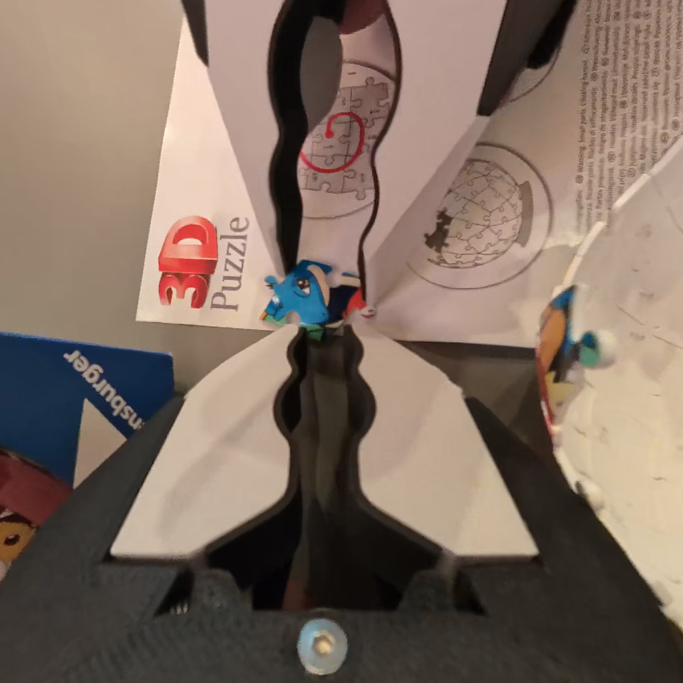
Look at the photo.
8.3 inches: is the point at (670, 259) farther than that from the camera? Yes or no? No
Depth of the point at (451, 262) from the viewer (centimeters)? 14.3 centimeters
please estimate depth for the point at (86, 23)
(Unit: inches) 7.4 inches
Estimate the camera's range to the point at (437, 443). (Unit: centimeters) 8.1 centimeters
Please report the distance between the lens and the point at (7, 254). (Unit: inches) 6.9 inches
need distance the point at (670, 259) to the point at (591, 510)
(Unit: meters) 0.075 meters
